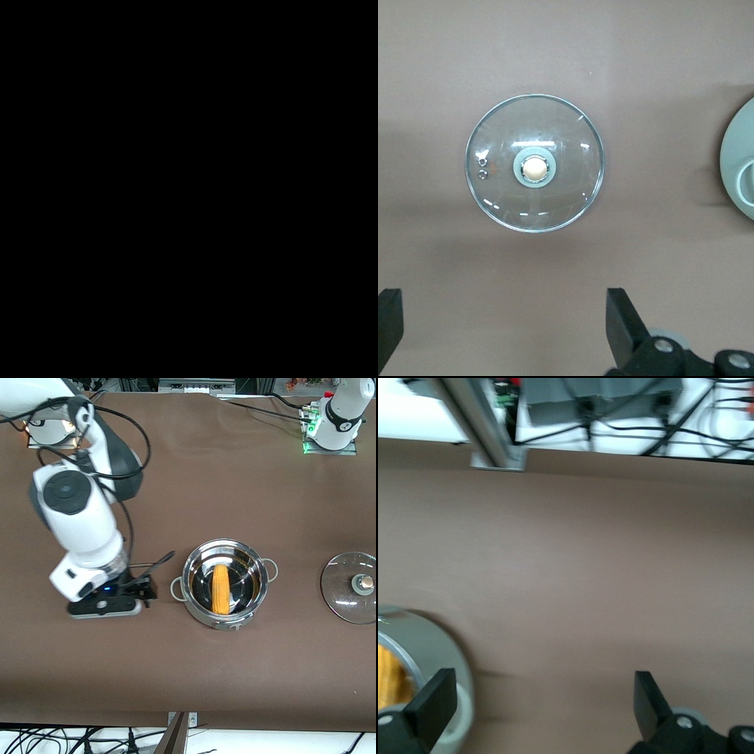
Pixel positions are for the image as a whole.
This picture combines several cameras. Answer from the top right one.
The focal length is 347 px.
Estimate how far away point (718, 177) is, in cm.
60.6
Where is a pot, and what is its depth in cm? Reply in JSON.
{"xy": [753, 176], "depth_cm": 49.1}
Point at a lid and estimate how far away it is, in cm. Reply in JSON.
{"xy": [534, 164], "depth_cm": 54.6}
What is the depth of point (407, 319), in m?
0.628
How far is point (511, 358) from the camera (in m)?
0.638
